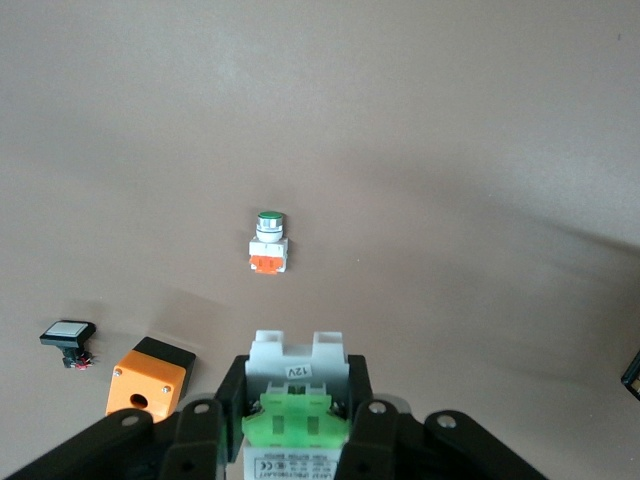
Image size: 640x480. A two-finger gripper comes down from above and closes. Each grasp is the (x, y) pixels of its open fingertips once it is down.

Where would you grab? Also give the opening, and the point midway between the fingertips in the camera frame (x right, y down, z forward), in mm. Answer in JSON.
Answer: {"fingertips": [[59, 367], [71, 314]], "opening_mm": 86, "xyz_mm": [-330, 125, 491]}

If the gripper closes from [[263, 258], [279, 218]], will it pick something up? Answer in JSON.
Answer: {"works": false, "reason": "too_narrow"}

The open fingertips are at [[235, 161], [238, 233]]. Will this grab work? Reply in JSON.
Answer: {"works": false, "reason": "misses"}

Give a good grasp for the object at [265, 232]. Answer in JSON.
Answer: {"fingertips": [[245, 238], [297, 242]]}

